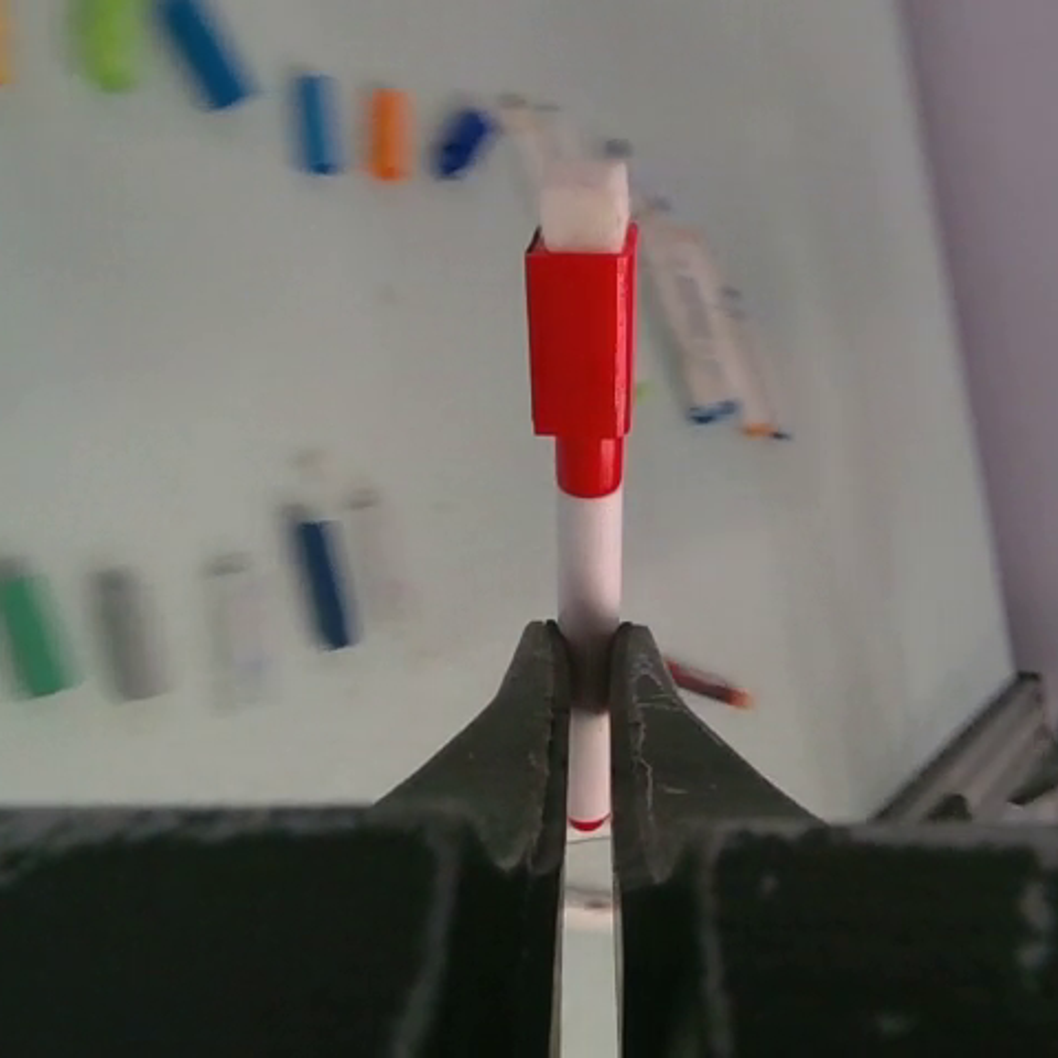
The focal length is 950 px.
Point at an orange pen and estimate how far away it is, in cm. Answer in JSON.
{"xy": [391, 148], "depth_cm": 34.0}
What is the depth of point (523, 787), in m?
0.085
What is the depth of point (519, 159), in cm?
39.6
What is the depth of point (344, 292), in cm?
32.4
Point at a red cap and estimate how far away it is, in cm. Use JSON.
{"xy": [578, 285], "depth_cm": 10.5}
